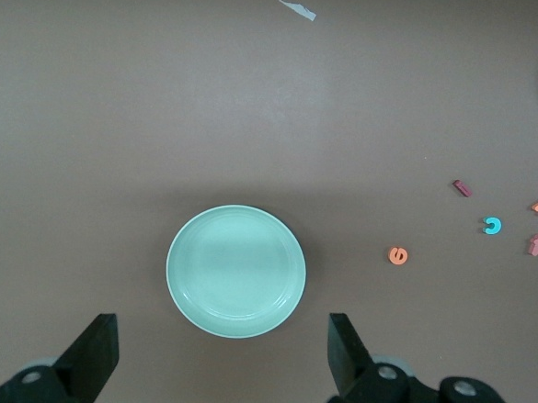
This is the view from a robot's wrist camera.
By how much should the gripper move forward to bring its tips level with the green plate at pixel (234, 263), in cm? Roughly is fine.
Answer:
35 centimeters
Does the ray from the fingers go within 4 centimeters of the green plate?
Answer:
No
